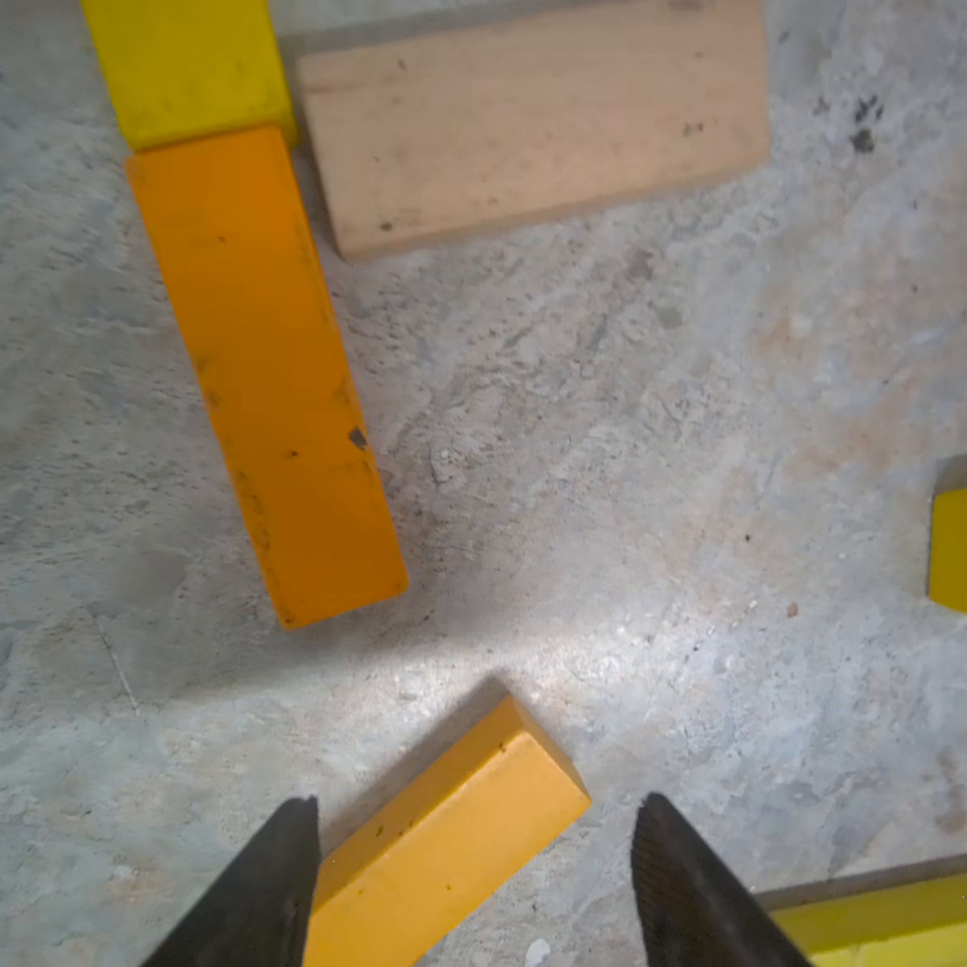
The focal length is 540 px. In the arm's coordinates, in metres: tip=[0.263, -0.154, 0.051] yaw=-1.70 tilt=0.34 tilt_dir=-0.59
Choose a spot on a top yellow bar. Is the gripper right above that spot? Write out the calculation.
Top yellow bar: at (189, 55)
Where the gripper would land: (451, 693)
Offset right in the picture ≈ -0.045 m
Offset up in the picture ≈ 0.121 m
Picture right, in the arm's axes = (cos(yaw), sin(yaw)) = (cos(-1.70), sin(-1.70)) = (-0.129, -0.992)
Picture up, in the arm's axes = (-sin(yaw), cos(yaw)) = (0.992, -0.129)
Move = offset right · picture right + offset up · picture up = -0.045 · (-0.129, -0.992) + 0.121 · (0.992, -0.129) = (0.126, 0.029) m
Target = tip + move = (0.263, -0.154) + (0.126, 0.029) = (0.389, -0.125) m
Length of the move = √(0.126² + 0.029²) = 0.129 m
Lined up (within 0.02 m)? 0.129 ≥ 0.02, so no
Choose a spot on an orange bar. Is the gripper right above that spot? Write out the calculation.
Orange bar: at (217, 189)
Where the gripper would land: (451, 693)
Offset right in the picture ≈ -0.043 m
Offset up in the picture ≈ 0.102 m
Picture right, in the arm's axes = (cos(yaw), sin(yaw)) = (cos(-1.70), sin(-1.70)) = (-0.129, -0.992)
Picture up, in the arm's axes = (-sin(yaw), cos(yaw)) = (0.992, -0.129)
Move = offset right · picture right + offset up · picture up = -0.043 · (-0.129, -0.992) + 0.102 · (0.992, -0.129) = (0.107, 0.029) m
Target = tip + move = (0.263, -0.154) + (0.107, 0.029) = (0.370, -0.125) m
Length of the move = √(0.107² + 0.029²) = 0.111 m
Lined up (within 0.02 m)? 0.111 ≥ 0.02, so no
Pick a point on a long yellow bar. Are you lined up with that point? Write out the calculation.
Long yellow bar: at (479, 814)
Where the gripper would land: (451, 693)
Offset right in the picture ≈ 0.006 m
Offset up in the picture ≈ -0.021 m
Picture right, in the arm's axes = (cos(yaw), sin(yaw)) = (cos(-1.70), sin(-1.70)) = (-0.129, -0.992)
Picture up, in the arm's axes = (-sin(yaw), cos(yaw)) = (0.992, -0.129)
Move = offset right · picture right + offset up · picture up = 0.006 · (-0.129, -0.992) + (-0.021) · (0.992, -0.129) = (-0.022, -0.003) m
Target = tip + move = (0.263, -0.154) + (-0.022, -0.003) = (0.241, -0.157) m
Length of the move = √((-0.022)² + (-0.003)²) = 0.022 m
Lined up (within 0.02 m)? 0.022 ≥ 0.02, so no
